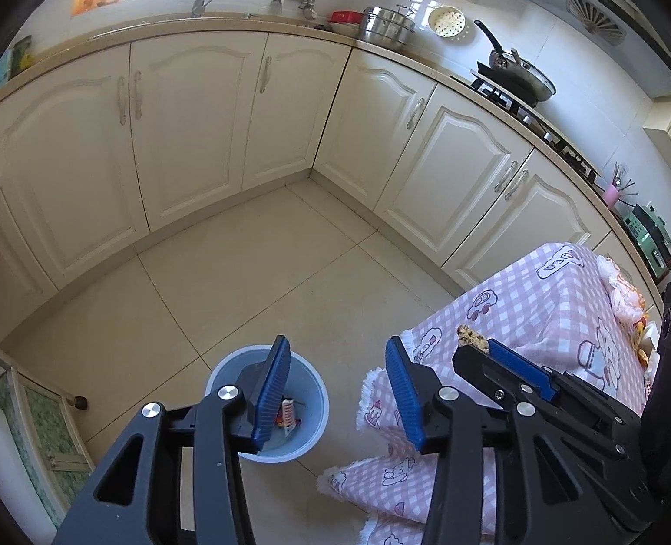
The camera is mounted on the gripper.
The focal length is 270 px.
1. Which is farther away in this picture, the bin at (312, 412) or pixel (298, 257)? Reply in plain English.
Between the bin at (312, 412) and pixel (298, 257), the object deeper in the scene is pixel (298, 257).
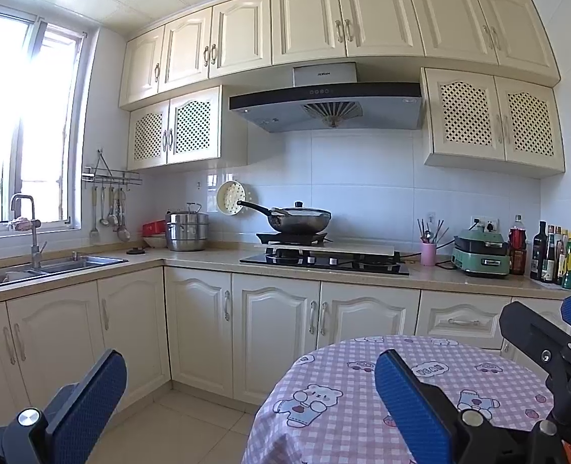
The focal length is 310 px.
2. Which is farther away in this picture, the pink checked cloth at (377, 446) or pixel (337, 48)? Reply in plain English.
Between the pink checked cloth at (377, 446) and pixel (337, 48), the object deeper in the scene is pixel (337, 48).
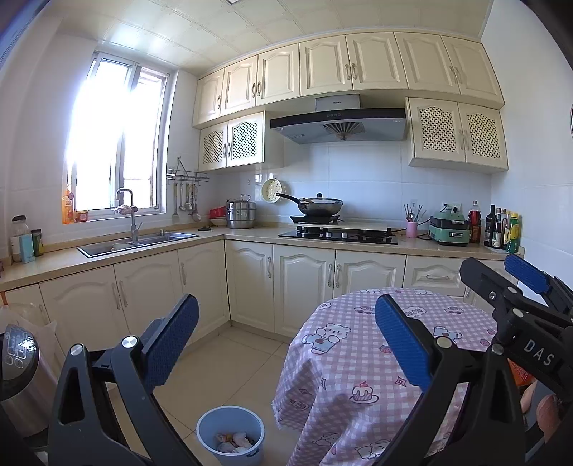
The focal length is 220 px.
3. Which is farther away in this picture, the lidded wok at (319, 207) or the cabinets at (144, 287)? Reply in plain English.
Between the lidded wok at (319, 207) and the cabinets at (144, 287), the object deeper in the scene is the lidded wok.
